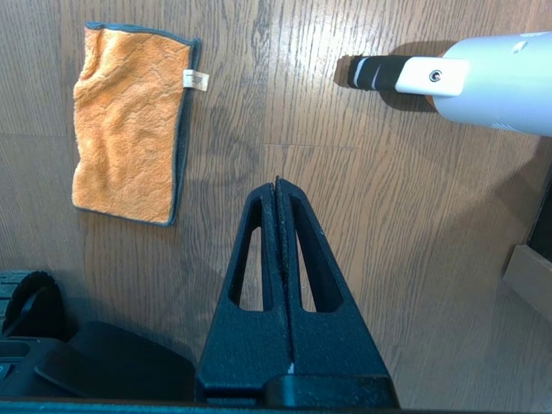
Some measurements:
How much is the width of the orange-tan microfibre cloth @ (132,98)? Around 13.9 cm
